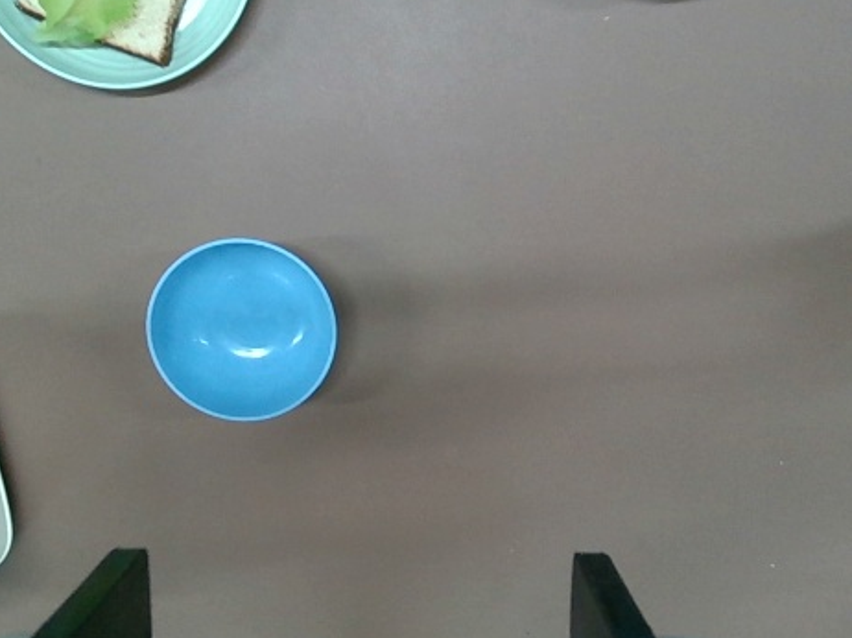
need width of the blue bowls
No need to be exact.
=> Approx. 14cm
